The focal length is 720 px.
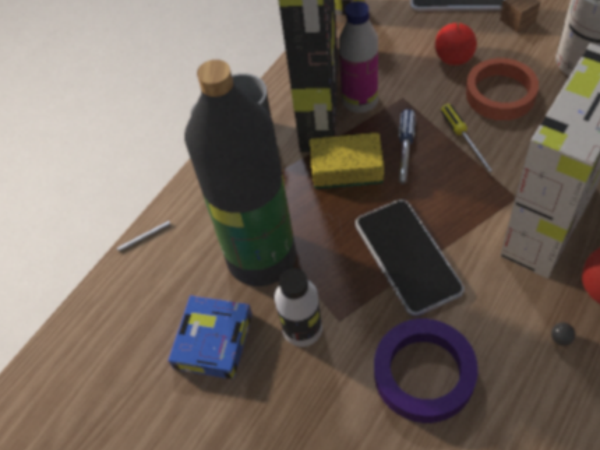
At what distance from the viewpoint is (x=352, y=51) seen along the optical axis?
0.918m

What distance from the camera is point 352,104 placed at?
999 mm

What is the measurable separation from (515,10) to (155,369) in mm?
716

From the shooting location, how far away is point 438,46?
101.8cm

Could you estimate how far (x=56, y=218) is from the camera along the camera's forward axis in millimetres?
2050

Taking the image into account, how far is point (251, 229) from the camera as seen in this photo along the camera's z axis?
0.765 meters

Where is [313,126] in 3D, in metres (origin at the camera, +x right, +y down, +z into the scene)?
(0.017, -0.128, 0.932)

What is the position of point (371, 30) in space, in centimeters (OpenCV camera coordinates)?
(9.2, -24.8, 91.2)

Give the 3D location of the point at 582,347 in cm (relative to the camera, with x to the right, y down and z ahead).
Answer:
(31.3, 13.5, 78.6)

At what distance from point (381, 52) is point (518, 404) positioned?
1.838 feet

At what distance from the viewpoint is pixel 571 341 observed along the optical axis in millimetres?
773

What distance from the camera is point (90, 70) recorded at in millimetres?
2382

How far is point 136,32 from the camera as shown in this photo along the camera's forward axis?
2468mm

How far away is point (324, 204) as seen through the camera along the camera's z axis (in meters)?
0.926
